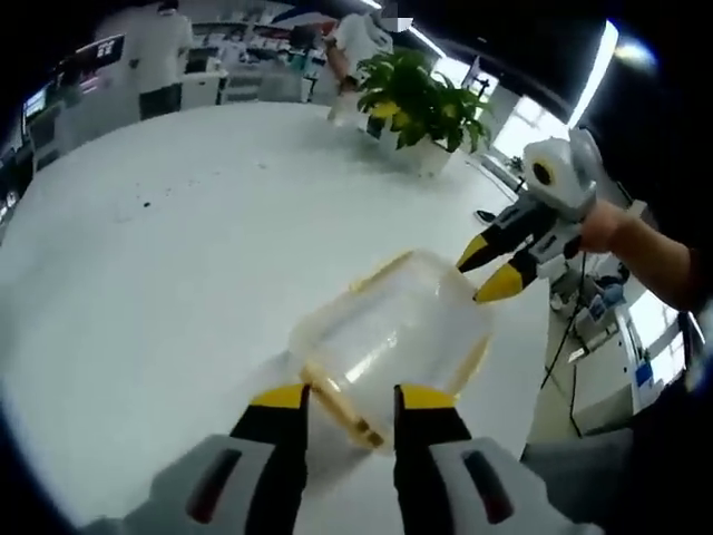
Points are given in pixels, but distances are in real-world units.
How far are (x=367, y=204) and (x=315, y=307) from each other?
22.9cm

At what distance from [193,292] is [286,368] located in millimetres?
118

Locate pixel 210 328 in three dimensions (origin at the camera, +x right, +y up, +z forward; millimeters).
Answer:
(-128, -46, 178)

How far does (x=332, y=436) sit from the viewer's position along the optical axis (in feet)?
0.518

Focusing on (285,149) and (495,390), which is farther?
(285,149)

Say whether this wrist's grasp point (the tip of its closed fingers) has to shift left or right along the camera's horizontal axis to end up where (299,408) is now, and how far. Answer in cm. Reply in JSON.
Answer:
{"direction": "left", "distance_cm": 2.0}

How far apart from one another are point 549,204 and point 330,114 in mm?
767

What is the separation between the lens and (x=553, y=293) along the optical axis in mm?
2505

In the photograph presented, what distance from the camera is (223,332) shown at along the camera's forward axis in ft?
0.596

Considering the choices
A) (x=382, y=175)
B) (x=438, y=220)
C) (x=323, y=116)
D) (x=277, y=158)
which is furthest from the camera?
(x=323, y=116)

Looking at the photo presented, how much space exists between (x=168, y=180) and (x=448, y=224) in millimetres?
538

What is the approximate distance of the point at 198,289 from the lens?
196mm

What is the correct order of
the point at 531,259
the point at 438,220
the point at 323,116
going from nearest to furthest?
the point at 531,259 < the point at 438,220 < the point at 323,116

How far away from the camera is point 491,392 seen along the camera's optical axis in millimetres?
232

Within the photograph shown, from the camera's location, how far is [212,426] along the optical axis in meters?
0.129

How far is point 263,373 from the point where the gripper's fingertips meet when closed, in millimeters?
92

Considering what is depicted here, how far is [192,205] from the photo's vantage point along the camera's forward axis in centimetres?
25.9

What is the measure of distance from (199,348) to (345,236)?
226 mm

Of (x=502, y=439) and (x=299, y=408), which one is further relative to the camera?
(x=502, y=439)

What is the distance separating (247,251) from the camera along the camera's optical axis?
0.806 feet

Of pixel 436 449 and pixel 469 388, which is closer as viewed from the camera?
pixel 436 449

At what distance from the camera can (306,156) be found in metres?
0.445

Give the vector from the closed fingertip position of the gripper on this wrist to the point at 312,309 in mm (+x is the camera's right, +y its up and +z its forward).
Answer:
(-38, 18, 105)

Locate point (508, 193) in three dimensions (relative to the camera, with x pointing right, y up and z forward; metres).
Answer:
(0.936, 0.503, 1.130)

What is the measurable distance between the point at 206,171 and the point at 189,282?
0.237 meters

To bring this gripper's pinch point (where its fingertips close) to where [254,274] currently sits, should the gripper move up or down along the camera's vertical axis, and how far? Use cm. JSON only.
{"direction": "up", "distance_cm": 5.3}

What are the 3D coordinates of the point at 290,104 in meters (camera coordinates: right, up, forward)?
(-0.268, 0.730, 0.775)
